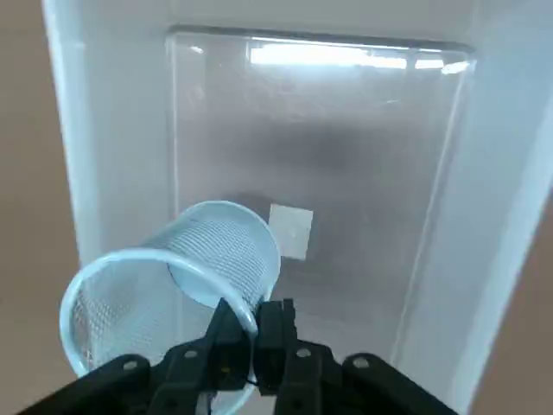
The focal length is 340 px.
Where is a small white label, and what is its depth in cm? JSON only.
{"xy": [292, 228], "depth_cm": 28.0}
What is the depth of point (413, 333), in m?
0.298
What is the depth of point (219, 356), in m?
0.110
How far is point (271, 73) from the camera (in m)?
0.244
